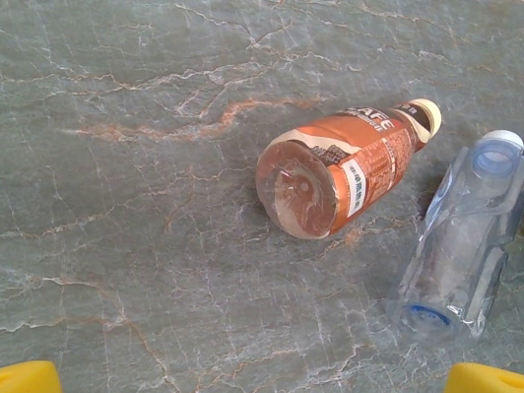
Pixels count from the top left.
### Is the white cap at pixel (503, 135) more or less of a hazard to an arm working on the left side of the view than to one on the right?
less

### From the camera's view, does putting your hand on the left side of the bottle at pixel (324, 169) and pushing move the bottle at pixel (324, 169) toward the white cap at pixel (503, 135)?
yes

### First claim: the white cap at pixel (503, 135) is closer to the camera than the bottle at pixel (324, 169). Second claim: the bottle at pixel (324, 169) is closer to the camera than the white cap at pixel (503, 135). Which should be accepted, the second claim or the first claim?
the second claim

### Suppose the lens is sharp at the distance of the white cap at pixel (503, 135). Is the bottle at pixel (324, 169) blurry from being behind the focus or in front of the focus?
in front of the focus

